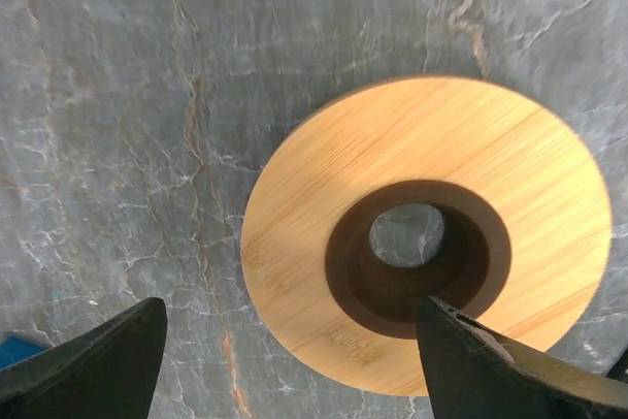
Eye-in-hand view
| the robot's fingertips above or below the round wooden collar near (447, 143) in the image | below |
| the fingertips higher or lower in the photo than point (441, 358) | higher |
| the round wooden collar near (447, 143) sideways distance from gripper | right 0.05 m |
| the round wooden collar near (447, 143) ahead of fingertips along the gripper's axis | 0.03 m |
